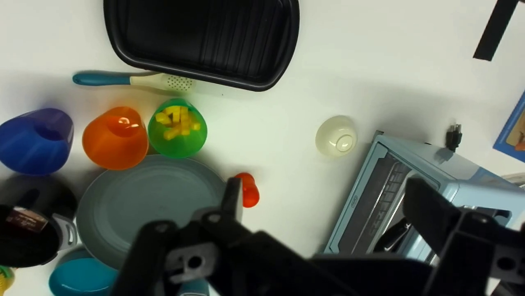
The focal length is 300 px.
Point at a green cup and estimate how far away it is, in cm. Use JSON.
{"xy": [180, 145], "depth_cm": 44.4}
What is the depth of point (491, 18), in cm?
55.2
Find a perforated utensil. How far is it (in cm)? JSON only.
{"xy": [106, 79], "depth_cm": 41.4}
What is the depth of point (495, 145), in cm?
69.7
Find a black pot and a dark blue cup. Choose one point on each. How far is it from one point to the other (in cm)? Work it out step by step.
Black pot: pixel (37, 199), depth ≈ 40.4 cm
Dark blue cup: pixel (35, 144), depth ≈ 41.7 cm
Offset across the image ≈ 7.6 cm
Depth offset = 41.7 − 40.4 = 1.3 cm
Distance = √(offset across the image² + depth offset²) = √(7.6² + 1.3²) = 7.7 cm
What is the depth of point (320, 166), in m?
0.596
